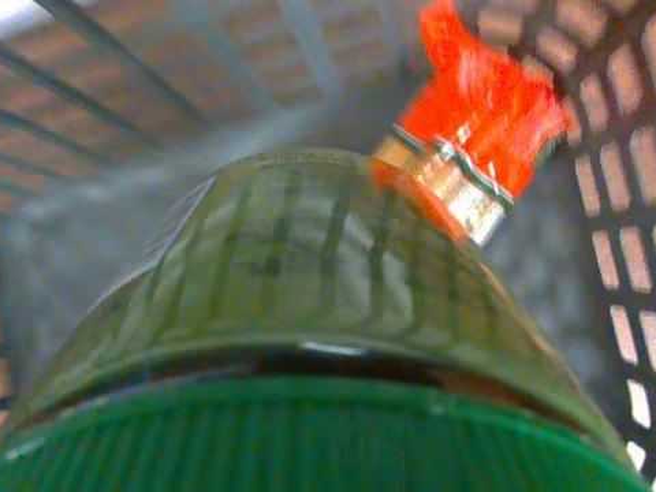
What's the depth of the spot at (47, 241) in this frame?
0.295 meters

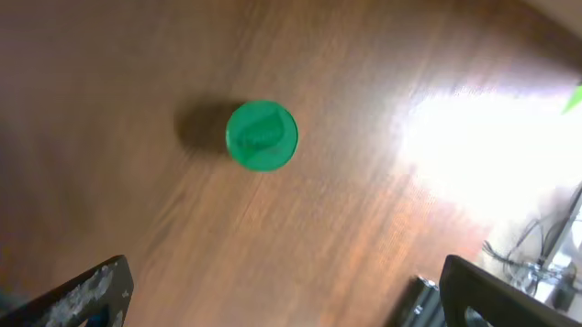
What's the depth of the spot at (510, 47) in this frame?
0.355 meters

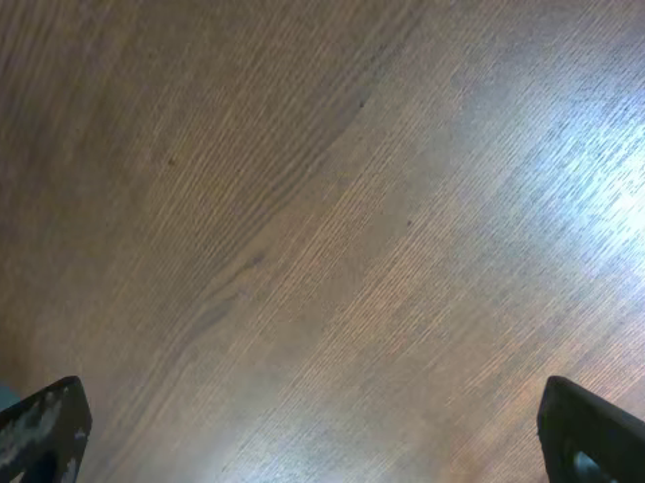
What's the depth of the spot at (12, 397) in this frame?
0.326 meters

